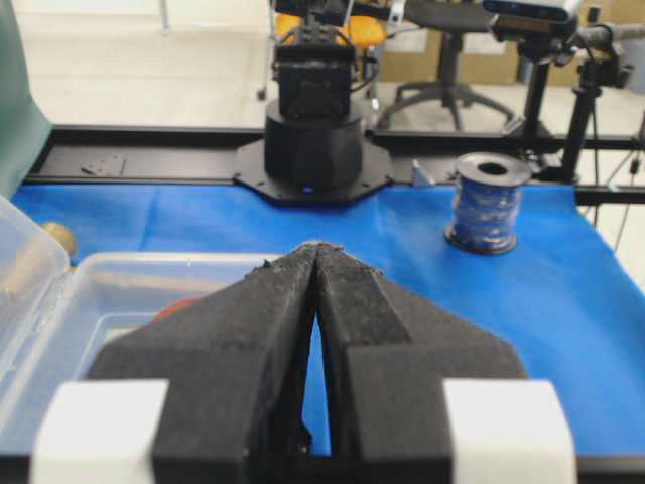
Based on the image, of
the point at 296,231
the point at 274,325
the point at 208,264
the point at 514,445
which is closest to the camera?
the point at 514,445

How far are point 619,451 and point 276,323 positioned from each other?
1.460ft

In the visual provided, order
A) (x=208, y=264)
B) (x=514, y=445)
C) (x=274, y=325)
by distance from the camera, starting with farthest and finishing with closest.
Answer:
(x=208, y=264)
(x=274, y=325)
(x=514, y=445)

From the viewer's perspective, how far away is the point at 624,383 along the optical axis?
0.522 metres

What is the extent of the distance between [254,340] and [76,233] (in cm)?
66.9

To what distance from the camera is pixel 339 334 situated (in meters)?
0.098

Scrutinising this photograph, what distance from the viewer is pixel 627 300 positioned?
619mm

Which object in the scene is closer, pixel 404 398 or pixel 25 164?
pixel 404 398

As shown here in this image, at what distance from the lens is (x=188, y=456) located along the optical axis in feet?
0.245

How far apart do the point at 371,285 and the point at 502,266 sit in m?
0.583

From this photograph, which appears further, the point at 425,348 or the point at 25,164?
the point at 25,164

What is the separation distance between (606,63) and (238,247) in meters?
0.479

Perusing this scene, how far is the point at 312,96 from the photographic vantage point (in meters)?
0.758

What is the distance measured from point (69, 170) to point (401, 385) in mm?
855

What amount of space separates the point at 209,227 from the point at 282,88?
185mm

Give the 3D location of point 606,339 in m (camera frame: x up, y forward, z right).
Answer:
(-0.091, 0.572, 0.264)

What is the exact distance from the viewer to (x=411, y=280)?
2.127 ft

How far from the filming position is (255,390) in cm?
8.8

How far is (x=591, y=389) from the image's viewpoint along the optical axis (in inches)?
20.35

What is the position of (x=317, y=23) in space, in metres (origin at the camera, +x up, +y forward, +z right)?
(0.253, 0.758, 0.008)

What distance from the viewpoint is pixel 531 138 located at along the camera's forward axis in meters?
0.949

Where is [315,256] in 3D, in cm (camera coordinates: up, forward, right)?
(-0.4, 15.4, 0.1)
